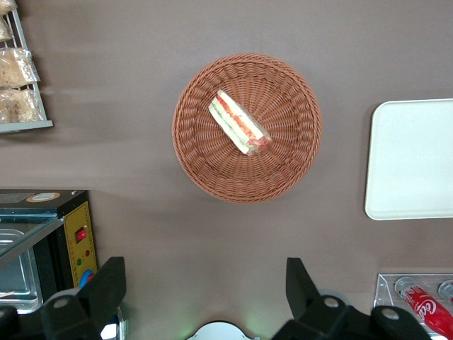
Prompt: Which would be less likely to stick out past the edges of a small coaster if placed on it, the sandwich or the basket at (191, 142)?
1) the sandwich
2) the basket
Response: 1

Prompt: From the middle of the image, which direction, left or right, should a sideways sweep go so that it meets the tray at (414, 159) on its way to the border?
1) right
2) left
Response: 1

